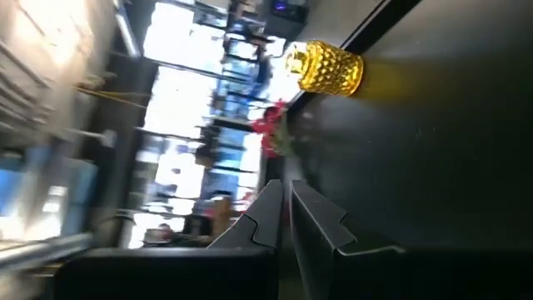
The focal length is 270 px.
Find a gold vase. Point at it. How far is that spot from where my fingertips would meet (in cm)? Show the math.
Where the fingertips would meet: pixel (291, 194), depth ≈ 10.9 cm
Gold vase: pixel (326, 67), depth ≈ 35.8 cm
Forward = object depth - fingertip depth = 35.8 - 10.9 = 24.9 cm
Right of the fingertips ≈ 7.1 cm
Down from the fingertips ≈ -12.6 cm
Distance = √(forward² + right² + down²) = √(24.9² + 7.1² + (-12.6)²) = 28.8 cm
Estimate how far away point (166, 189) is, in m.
4.384
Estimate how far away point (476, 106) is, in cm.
20.9
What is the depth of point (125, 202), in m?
4.190
